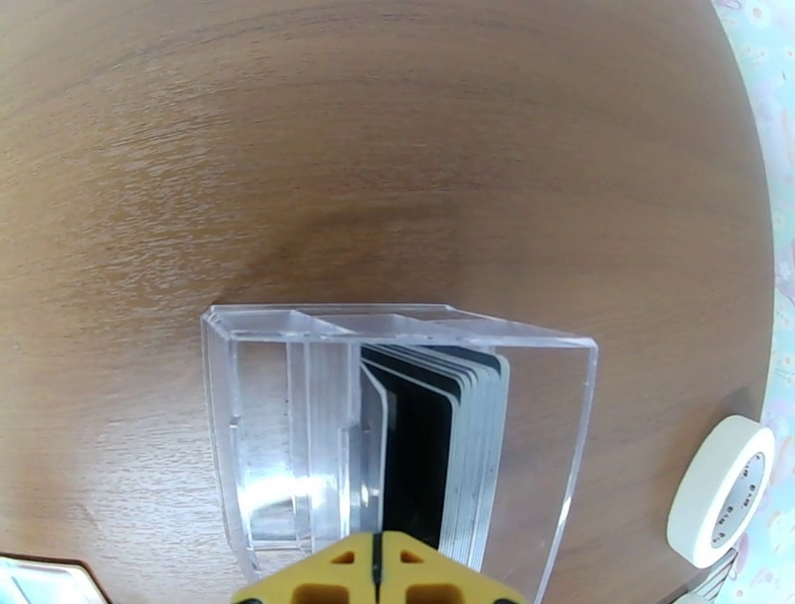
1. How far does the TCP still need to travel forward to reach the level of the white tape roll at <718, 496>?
5.9 centimeters from the fingertips.
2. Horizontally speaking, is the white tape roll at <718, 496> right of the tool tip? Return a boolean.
true
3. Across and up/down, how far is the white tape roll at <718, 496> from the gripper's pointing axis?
Shift 21.5 centimeters to the right and 9.7 centimeters down.
